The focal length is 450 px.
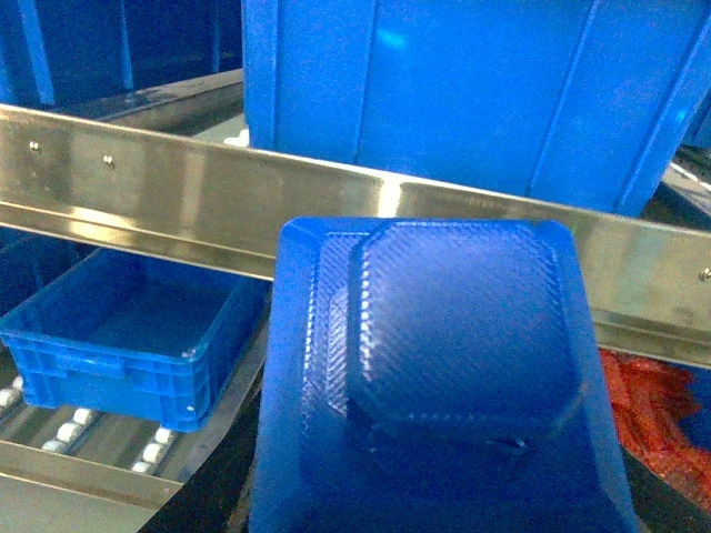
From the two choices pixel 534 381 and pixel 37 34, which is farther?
pixel 37 34

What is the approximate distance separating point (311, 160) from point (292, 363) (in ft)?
0.849

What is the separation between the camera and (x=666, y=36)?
283 mm

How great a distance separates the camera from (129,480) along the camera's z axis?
2.325 feet

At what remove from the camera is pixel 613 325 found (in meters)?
0.346

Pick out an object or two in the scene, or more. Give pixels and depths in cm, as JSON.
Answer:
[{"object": "empty blue bin", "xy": [107, 361], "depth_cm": 67.5}]

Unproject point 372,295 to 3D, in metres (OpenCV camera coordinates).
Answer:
(0.001, 0.003, 0.065)

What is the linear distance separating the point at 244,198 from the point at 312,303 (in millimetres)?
276

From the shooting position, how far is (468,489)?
62 mm

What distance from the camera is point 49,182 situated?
34.6 cm

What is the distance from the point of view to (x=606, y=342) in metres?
0.352

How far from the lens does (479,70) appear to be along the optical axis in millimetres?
305

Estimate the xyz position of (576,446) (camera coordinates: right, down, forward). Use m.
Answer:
(0.029, 0.023, 0.062)

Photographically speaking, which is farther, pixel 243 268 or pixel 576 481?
pixel 243 268

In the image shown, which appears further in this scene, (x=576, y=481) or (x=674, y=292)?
(x=674, y=292)

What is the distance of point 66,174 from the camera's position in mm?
341

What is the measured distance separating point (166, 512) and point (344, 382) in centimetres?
2.9
